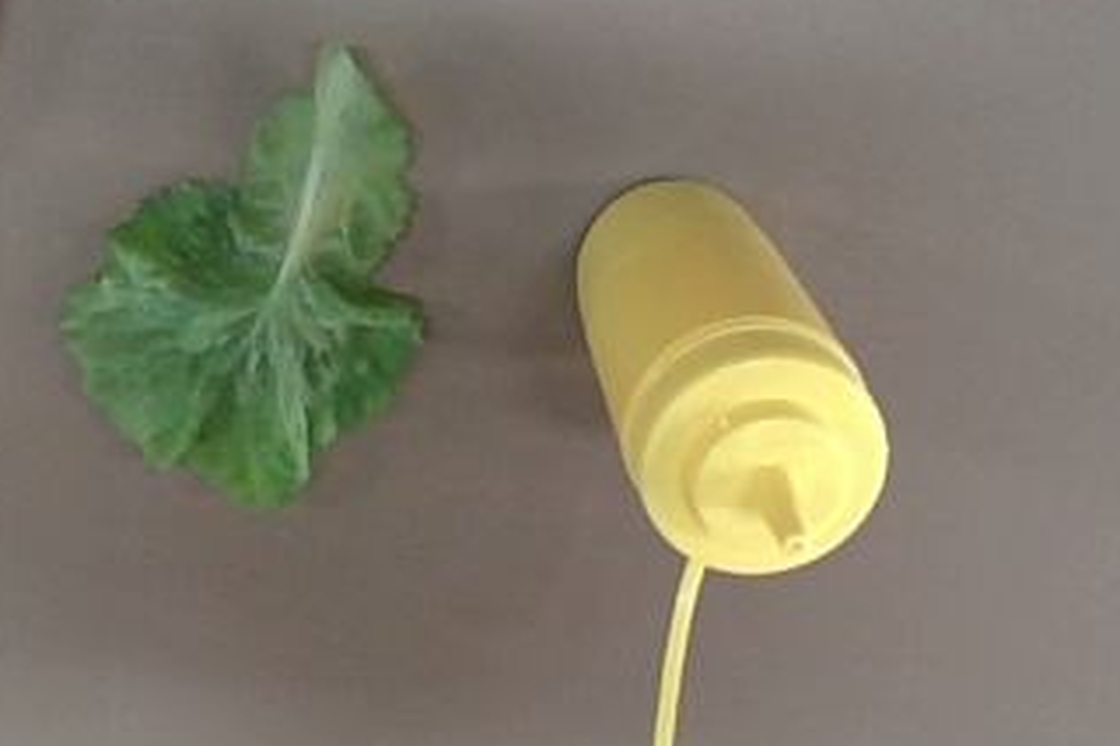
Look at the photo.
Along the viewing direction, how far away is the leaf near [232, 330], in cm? 48.2 cm.
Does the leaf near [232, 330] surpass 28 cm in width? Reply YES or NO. NO.
